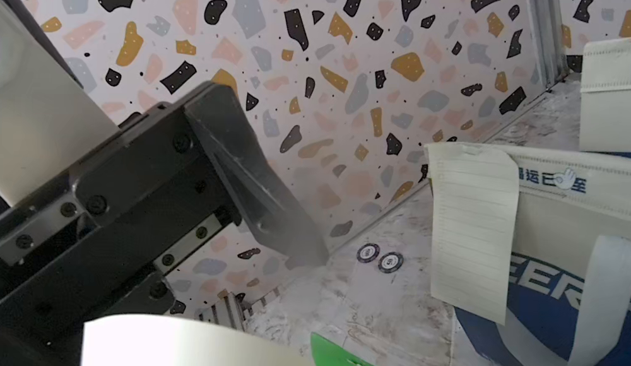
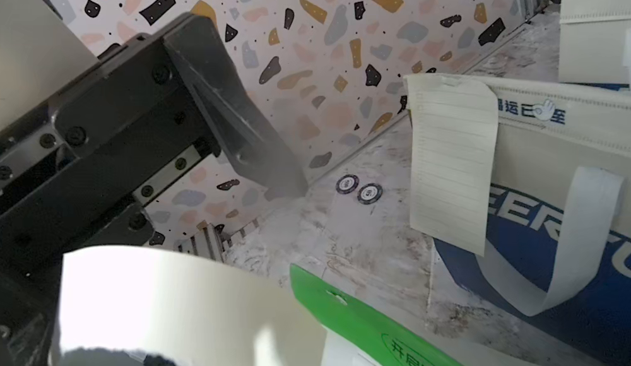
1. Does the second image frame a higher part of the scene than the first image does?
No.
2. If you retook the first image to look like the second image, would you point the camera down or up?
Down.
